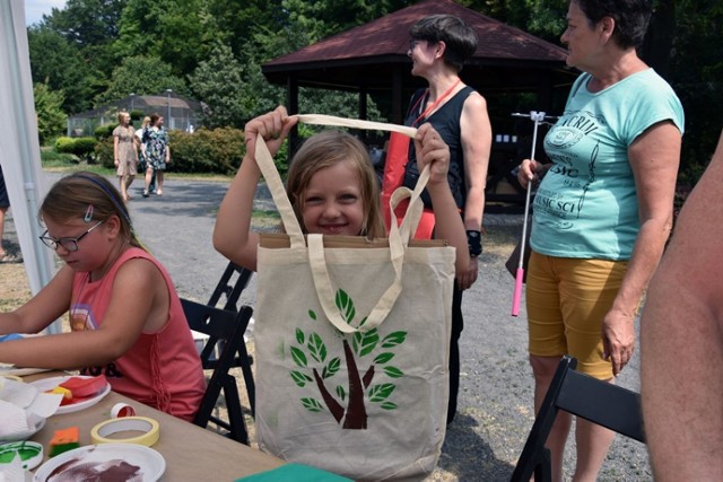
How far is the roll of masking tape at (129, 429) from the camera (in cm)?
142.3
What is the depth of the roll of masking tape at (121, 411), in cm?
152.8
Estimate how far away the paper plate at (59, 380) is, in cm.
163.4
